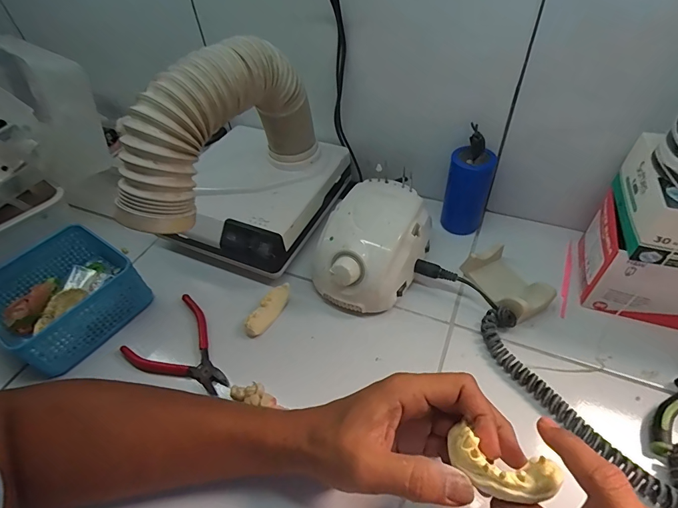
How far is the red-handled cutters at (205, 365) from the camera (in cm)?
39.8
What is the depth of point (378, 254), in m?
0.39
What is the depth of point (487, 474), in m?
0.23
